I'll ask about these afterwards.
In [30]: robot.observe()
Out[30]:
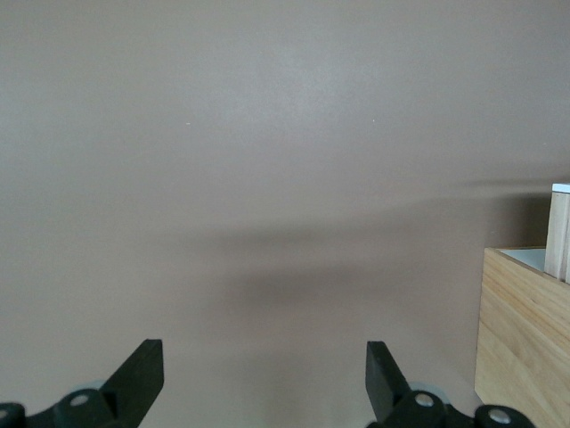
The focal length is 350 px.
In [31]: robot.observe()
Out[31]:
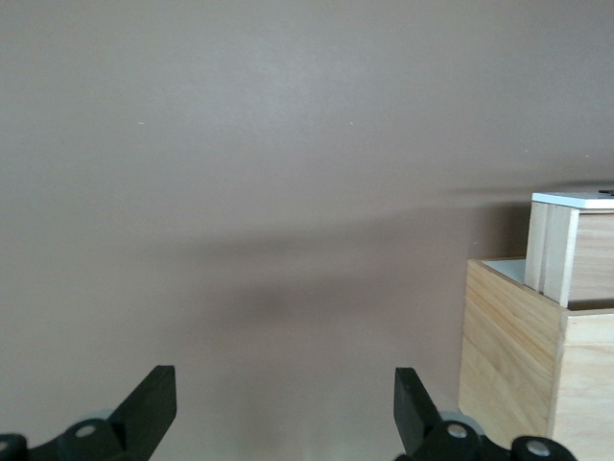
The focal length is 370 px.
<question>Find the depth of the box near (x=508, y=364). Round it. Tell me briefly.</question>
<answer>The scene depth at the box near (x=508, y=364) is 18 in.</answer>
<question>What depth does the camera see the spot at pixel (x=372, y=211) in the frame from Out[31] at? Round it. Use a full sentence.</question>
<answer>From where the picture was taken, the spot at pixel (x=372, y=211) in the frame from Out[31] is about 21 in away.</answer>
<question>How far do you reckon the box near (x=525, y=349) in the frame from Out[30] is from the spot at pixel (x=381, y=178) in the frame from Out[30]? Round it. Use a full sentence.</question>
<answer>The segment joining the box near (x=525, y=349) in the frame from Out[30] and the spot at pixel (x=381, y=178) in the frame from Out[30] has a length of 12 in.</answer>
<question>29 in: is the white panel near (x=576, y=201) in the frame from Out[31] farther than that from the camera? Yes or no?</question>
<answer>no</answer>
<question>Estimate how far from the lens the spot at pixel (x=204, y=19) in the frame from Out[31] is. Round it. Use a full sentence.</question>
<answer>The estimated depth of the spot at pixel (x=204, y=19) in the frame from Out[31] from the camera is 18 in.</answer>
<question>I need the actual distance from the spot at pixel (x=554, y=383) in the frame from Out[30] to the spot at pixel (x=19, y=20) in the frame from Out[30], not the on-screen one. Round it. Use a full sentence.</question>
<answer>From the spot at pixel (x=554, y=383) in the frame from Out[30] to the spot at pixel (x=19, y=20) in the frame from Out[30] it is 33 in.</answer>
